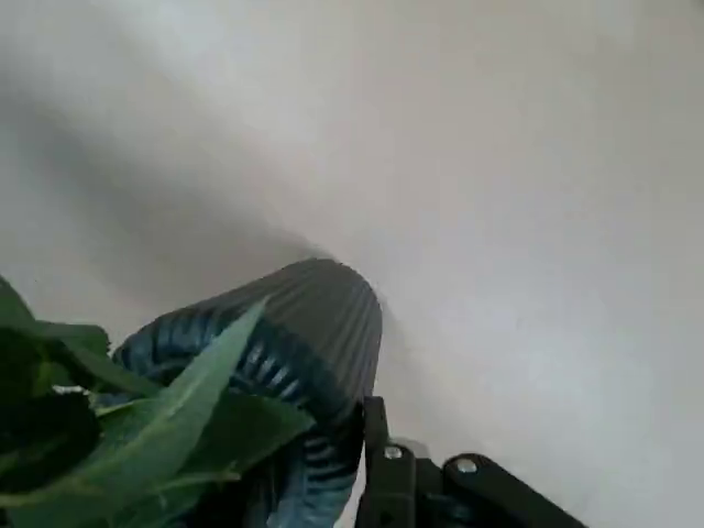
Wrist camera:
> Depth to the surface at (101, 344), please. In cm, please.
11.8 centimeters
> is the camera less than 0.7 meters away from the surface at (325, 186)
yes
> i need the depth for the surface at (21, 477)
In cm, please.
7.6 centimeters
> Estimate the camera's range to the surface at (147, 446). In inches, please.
3.5 inches
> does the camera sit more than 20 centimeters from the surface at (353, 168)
yes
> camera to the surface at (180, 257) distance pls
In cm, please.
34.5 centimeters
